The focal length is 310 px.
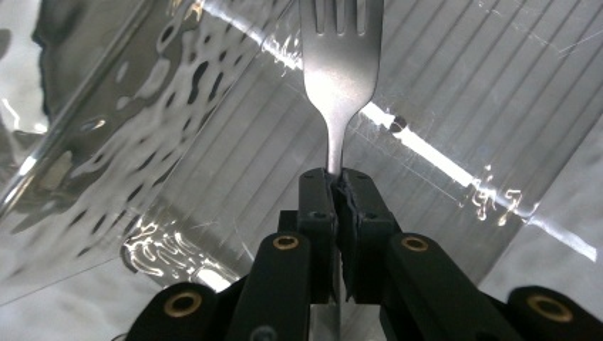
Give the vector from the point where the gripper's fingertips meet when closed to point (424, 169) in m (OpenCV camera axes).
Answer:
(0.048, -0.007, 0.031)

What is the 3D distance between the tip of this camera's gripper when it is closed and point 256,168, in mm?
45

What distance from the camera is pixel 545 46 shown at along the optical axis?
0.465ft

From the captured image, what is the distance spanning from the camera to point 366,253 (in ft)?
0.240

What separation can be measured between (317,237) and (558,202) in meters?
0.121

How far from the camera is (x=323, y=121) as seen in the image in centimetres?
14.4

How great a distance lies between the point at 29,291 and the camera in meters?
0.098

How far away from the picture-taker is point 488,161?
0.466 feet

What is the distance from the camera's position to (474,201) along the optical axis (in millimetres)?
142

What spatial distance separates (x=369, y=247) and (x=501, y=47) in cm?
12.8

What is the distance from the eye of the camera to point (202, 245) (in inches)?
5.78

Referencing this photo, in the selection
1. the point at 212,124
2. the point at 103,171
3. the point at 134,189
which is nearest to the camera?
the point at 103,171

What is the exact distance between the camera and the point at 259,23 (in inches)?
5.40

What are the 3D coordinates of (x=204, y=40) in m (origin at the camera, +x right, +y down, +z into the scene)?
(-0.033, -0.044, 0.105)

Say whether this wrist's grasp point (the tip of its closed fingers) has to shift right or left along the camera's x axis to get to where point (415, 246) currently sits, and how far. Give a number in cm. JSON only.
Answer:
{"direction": "right", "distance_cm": 1.7}

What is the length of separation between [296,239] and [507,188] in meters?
0.120

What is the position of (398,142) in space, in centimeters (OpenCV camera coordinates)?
(4.5, -1.3, 14.3)

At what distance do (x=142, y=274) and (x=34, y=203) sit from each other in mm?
79

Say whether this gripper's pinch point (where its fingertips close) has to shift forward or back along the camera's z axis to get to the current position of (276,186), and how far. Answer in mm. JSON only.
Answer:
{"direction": "forward", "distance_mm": 33}

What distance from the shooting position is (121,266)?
144 mm

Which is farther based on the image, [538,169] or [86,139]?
[538,169]

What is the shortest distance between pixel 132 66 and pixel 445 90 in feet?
0.419

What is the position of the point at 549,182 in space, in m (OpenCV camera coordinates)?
(0.114, 0.006, 0.141)

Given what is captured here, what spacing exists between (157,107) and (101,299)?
0.254 feet

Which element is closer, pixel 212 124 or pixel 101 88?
pixel 101 88

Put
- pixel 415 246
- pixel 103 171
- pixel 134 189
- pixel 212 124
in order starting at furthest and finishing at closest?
1. pixel 212 124
2. pixel 134 189
3. pixel 103 171
4. pixel 415 246

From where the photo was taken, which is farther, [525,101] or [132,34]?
[525,101]
